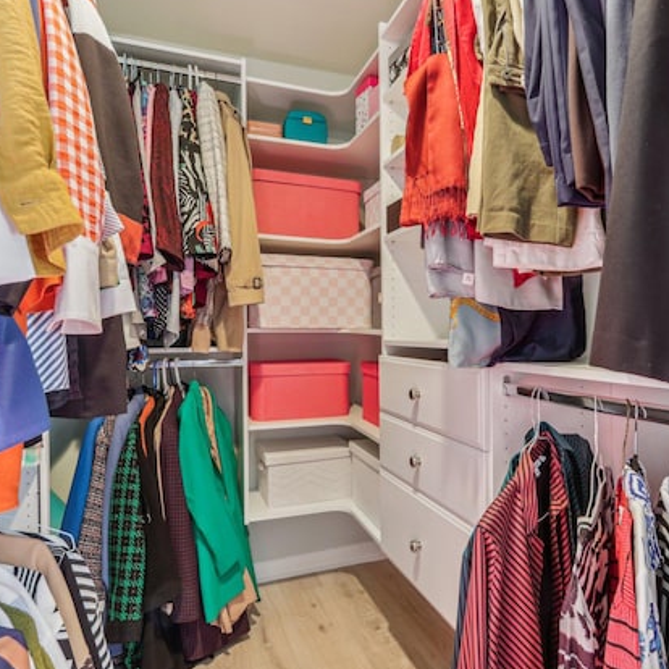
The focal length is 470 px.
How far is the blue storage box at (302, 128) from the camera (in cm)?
195.0
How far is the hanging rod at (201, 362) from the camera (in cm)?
177.2
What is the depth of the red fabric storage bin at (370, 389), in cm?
178.1
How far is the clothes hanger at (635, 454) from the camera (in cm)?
80.1
